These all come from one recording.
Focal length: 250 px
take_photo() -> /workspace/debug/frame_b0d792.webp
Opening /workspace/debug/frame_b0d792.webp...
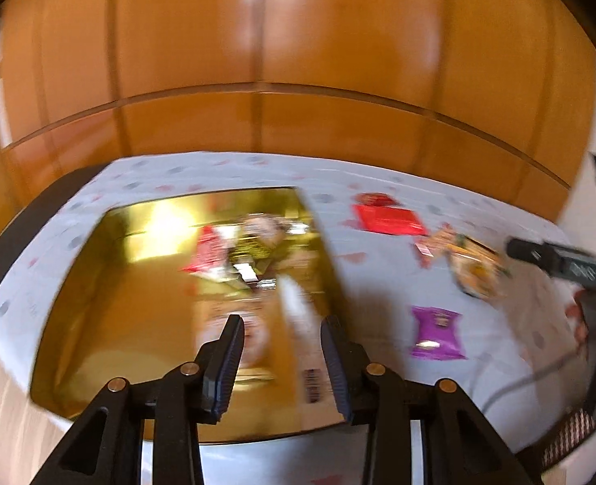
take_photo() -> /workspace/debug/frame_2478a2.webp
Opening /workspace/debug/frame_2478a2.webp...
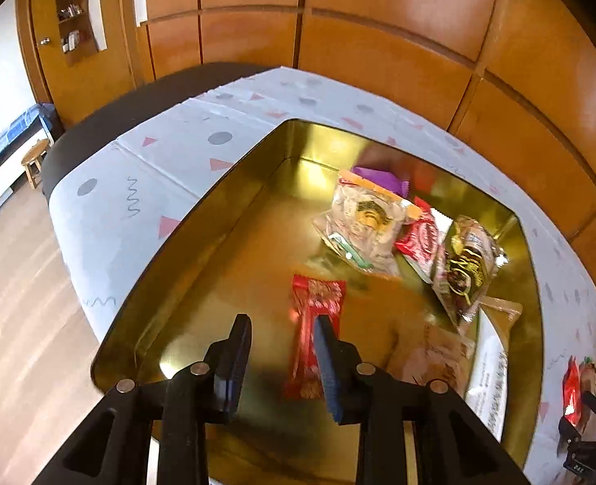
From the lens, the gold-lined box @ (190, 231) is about 15 cm away.
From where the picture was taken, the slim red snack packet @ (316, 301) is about 15 cm away.
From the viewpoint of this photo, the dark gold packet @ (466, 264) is 17 cm away.
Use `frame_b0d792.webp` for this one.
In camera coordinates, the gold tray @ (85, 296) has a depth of 20 cm.
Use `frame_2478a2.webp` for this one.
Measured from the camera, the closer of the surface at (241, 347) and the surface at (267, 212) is the surface at (241, 347).
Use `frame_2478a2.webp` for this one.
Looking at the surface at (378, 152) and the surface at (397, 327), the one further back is the surface at (378, 152).
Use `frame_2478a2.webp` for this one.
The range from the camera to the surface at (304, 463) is 11 cm.
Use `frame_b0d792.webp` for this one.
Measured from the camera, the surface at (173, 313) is 22 cm away.
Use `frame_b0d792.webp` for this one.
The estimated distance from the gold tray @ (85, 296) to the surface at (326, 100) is 54 cm.
